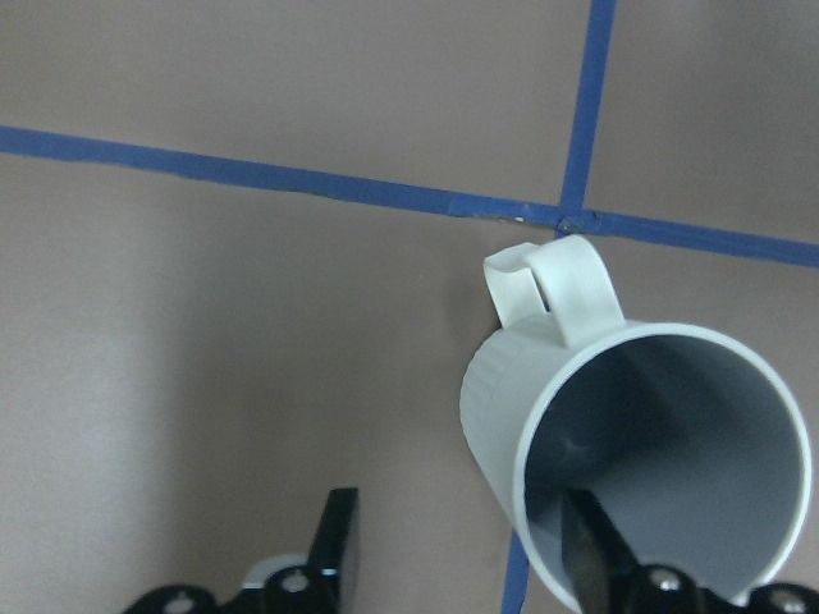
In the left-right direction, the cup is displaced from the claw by 0.079 m right.
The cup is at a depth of 0.213 m.
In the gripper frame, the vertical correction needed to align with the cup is 0.012 m up.
